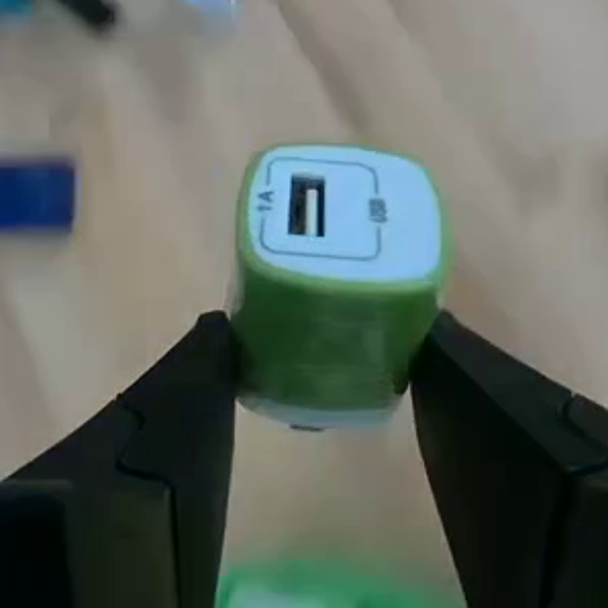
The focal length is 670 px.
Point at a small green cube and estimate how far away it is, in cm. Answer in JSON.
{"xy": [335, 300], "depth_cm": 8.3}
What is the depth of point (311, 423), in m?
0.105
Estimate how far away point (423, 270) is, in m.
0.083
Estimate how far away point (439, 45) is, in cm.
27.6
